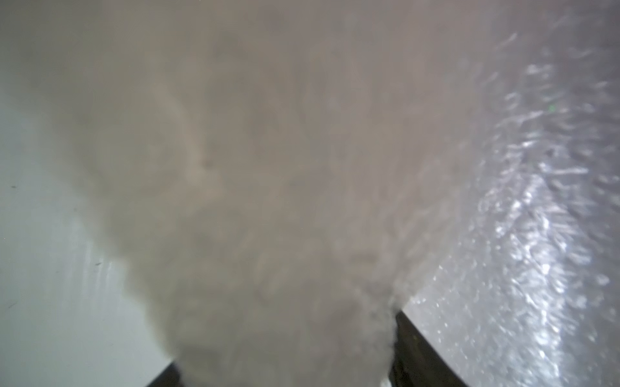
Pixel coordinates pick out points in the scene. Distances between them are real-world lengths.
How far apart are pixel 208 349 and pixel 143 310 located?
0.137 ft

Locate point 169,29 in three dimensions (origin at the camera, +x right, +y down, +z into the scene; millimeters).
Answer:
(-53, -58, 82)

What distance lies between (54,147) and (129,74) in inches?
1.58

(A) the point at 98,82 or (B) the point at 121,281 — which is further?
(B) the point at 121,281

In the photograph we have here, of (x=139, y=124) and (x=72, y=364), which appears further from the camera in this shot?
(x=72, y=364)

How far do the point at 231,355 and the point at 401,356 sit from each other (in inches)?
2.19

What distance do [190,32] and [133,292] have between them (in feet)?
0.384

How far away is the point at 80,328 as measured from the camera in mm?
107

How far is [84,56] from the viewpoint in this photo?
78 millimetres

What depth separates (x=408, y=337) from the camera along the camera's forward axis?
0.210 feet

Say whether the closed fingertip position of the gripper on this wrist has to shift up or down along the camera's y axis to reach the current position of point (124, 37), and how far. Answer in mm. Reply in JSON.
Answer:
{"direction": "up", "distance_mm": 104}

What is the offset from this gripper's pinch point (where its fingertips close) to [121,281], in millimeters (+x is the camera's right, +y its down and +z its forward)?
(-92, -9, 11)

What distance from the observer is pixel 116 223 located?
95mm

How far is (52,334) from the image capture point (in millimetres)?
104

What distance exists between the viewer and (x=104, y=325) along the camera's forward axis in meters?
0.110

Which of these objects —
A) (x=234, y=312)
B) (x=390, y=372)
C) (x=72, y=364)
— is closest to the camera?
(x=390, y=372)

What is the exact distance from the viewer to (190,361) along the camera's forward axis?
4.25 inches

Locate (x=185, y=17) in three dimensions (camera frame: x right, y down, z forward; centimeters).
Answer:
(-4.8, -6.3, 8.3)

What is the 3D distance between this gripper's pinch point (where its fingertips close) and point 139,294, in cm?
8.8

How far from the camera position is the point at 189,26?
0.275 ft

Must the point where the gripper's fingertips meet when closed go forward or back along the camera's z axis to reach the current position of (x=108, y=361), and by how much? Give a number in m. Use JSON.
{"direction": "forward", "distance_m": 0.022}

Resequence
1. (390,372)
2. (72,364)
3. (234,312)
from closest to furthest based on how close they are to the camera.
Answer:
(390,372) → (234,312) → (72,364)

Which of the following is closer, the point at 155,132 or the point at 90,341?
the point at 155,132

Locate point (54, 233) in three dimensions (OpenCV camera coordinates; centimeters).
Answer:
(-10.9, 1.6, 9.2)

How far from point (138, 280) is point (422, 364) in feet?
0.404

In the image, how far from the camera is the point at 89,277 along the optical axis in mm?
101

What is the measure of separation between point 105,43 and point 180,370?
10.7 centimetres
